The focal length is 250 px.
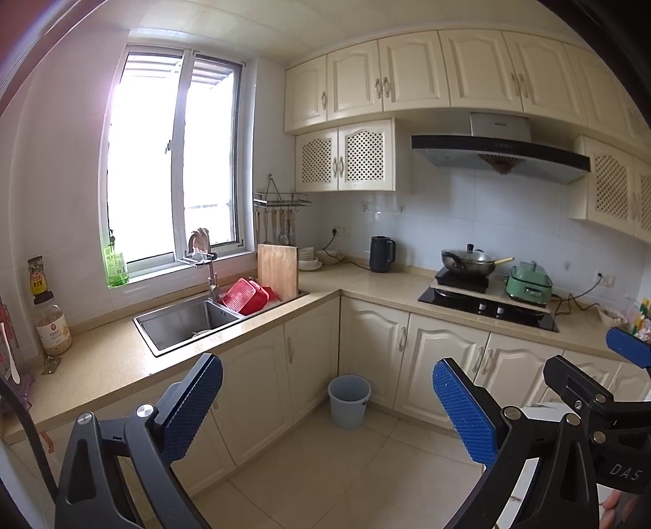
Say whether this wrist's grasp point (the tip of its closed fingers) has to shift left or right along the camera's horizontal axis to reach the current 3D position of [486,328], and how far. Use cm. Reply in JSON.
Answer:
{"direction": "right", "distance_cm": 72.3}

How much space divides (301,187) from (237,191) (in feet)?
1.55

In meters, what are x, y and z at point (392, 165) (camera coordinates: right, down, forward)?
(0.376, -0.653, 1.279)

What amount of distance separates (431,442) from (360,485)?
501mm

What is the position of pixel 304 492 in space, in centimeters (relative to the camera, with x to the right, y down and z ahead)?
(-10.4, 102.0, 87.8)

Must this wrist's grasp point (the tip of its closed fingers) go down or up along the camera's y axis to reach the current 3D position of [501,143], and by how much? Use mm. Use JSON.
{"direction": "up", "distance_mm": 612}

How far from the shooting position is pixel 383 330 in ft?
4.26

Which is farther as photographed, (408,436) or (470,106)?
(408,436)

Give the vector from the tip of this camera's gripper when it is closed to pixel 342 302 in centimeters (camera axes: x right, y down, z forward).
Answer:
(9.5, 9.0, 128.8)

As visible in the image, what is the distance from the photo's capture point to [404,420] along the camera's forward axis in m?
1.34

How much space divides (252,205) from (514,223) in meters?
1.67

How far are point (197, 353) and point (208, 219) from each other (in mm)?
963

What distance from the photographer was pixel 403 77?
0.93 metres

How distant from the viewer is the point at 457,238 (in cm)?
146.0

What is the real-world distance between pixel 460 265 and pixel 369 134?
0.91 m

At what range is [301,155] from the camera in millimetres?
1636

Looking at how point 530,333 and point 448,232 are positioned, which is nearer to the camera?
point 530,333

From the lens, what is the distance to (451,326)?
3.470 feet

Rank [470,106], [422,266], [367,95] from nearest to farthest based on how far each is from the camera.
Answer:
1. [470,106]
2. [367,95]
3. [422,266]

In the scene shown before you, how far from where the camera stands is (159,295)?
3.677ft

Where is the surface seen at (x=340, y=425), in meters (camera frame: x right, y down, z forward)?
(0.091, 0.875, 1.333)

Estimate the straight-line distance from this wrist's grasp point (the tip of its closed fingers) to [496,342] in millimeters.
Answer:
1138

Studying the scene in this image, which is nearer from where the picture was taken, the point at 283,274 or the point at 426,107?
the point at 426,107

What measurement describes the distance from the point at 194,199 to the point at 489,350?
1.79m

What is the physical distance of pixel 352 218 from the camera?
190.1 centimetres

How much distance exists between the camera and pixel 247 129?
1.35 metres

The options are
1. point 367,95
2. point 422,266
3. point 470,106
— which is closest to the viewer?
point 470,106
